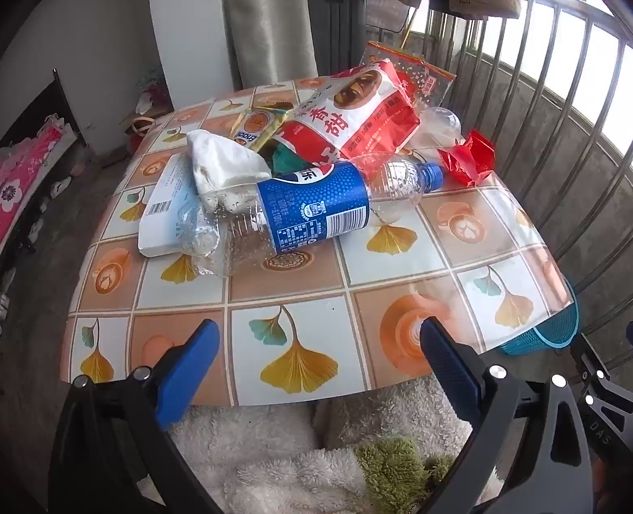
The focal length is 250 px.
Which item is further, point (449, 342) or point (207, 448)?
point (207, 448)

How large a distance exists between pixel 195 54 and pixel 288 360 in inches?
41.84

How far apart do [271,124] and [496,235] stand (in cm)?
30.4

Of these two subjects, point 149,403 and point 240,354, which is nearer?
point 149,403

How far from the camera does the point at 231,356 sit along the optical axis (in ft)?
0.55

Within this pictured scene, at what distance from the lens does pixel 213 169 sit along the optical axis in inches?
9.47

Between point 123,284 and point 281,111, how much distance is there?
0.28 metres

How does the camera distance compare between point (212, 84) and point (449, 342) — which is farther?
point (212, 84)

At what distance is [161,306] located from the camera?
0.615 ft

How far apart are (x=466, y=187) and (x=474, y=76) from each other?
47.46 inches

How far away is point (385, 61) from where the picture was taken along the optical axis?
0.721 feet

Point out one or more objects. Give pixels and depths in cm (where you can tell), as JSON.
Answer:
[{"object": "clear Pepsi bottle", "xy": [315, 205]}, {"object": "crumpled red wrapper", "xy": [468, 158], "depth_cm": 26.0}, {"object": "clear printed bag", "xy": [417, 74]}, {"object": "white flat box", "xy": [168, 205], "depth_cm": 22.0}, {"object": "patterned table", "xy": [303, 327], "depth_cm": 18.0}, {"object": "fluffy white cloth", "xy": [278, 442], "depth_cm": 19.7}]

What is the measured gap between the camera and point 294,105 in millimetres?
421

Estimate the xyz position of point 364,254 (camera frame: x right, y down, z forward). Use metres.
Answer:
(0.042, -0.003, 0.218)

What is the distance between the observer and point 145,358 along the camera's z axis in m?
0.16

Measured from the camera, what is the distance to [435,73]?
241 millimetres

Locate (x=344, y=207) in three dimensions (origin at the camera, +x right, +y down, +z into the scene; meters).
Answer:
(0.020, -0.037, 0.183)

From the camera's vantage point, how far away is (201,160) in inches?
9.15
